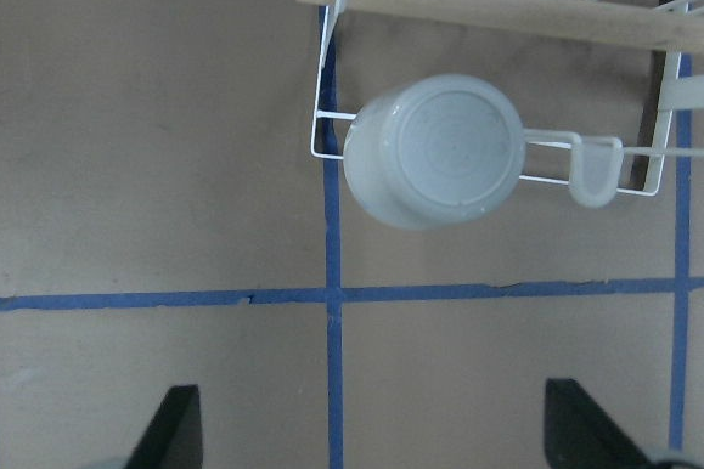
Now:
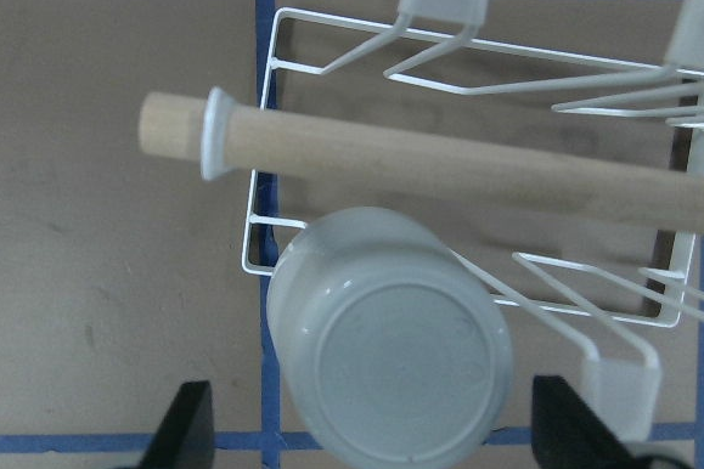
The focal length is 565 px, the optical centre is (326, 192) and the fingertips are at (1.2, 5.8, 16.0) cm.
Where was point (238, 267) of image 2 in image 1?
[307, 154]
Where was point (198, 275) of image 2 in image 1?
[275, 162]
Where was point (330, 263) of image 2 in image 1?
[402, 90]
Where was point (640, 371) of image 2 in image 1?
[610, 150]
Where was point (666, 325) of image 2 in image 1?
[650, 193]
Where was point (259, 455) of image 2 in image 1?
[325, 305]
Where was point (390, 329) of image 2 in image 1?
[446, 121]
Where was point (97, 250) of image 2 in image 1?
[195, 145]
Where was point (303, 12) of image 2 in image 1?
out of view
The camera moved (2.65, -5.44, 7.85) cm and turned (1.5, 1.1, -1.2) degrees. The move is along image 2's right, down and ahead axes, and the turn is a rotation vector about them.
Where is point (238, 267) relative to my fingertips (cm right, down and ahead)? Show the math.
In image 1: (307, 154)
Lens distortion: small
With the camera's turn undone = (307, 154) rotated by (-1.5, -1.1, 1.2) degrees = (297, 168)
Disparity in y = 168 − 267 = -99 px
Pixels from centre = 168 − 192 = -24 px
Depth = (focal length × move down − pixels from centre × move ahead) / disparity = (565 × (-5.44) − (-24) × 7.85) / (-99) = (-3073.6 − (-188.4)) / (-99) = -2885.2 / (-99) = 29.1 cm
Right of the camera = (x − centre x) × depth / focal length = (238 − 326) × 29.1 / 565 = -4.5 cm
Down from the camera = (y − centre y) × depth / focal length = (267 − 192) × 29.1 / 565 = 3.9 cm
From the fingertips = (right, down, depth) − fingertips = (-4.5, 3.9, 29.1) − (1.2, 5.8, 16.0) = (-5.7, -1.9, 13.1) cm
Between the fingers? no
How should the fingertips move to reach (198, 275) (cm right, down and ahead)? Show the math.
In image 1: (275, 162)
Lens distortion: small
With the camera's turn undone = (275, 162) rotated by (-1.5, -1.1, 1.2) degrees = (265, 176)
Disparity in y = 176 − 275 = -99 px
Pixels from centre = 176 − 192 = -16 px
Depth = (focal length × move down − pixels from centre × move ahead) / disparity = (565 × (-5.44) − (-16) × 7.85) / (-99) = (-3073.6 − (-125.6)) / (-99) = -2948 / (-99) = 29.8 cm
Right of the camera = (x − centre x) × depth / focal length = (198 − 326) × 29.8 / 565 = -6.8 cm
Down from the camera = (y − centre y) × depth / focal length = (275 − 192) × 29.8 / 565 = 4.4 cm
From the fingertips = (right, down, depth) − fingertips = (-6.8, 4.4, 29.8) − (1.2, 5.8, 16.0) = (-8.0, -1.4, 13.8) cm
Between the fingers? no
